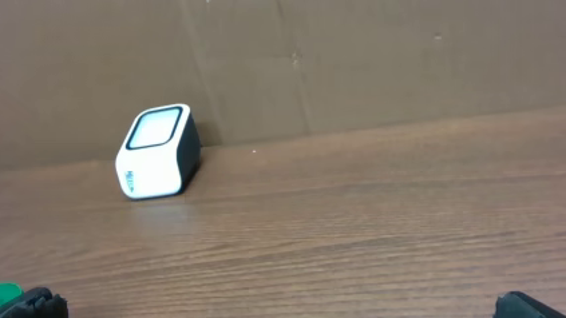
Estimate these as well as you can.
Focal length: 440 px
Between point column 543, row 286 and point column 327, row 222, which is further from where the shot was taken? Point column 327, row 222 is more distant.
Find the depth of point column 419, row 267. Point column 419, row 267 sits about 358 mm away.
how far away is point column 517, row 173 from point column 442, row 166 Just about 77 mm.
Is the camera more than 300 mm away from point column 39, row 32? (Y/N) Y
